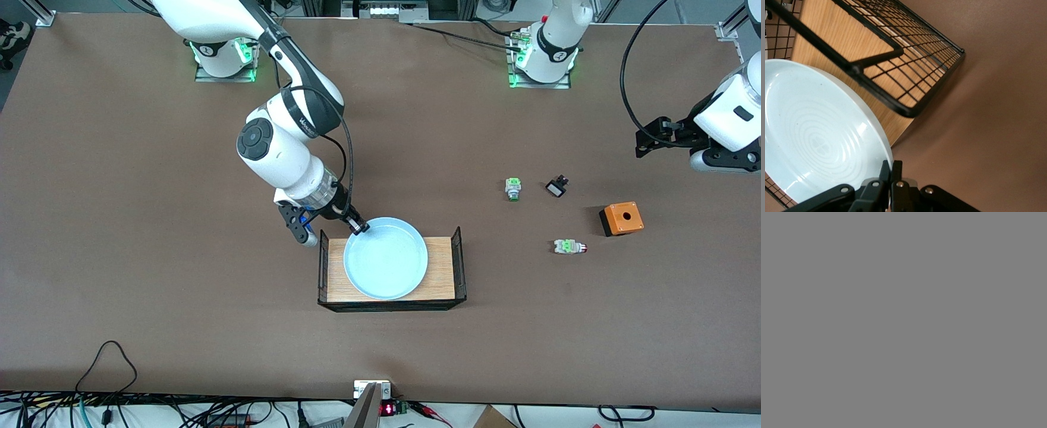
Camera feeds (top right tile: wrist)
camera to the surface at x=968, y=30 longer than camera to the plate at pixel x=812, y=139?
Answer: yes
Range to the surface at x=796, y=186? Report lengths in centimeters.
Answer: 21.2 cm from the camera.
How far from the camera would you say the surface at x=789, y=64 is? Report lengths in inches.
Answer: 5.8 in from the camera.
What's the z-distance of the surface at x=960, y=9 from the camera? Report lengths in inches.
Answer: The camera is 10.4 in from the surface at x=960, y=9.
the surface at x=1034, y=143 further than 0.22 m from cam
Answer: yes
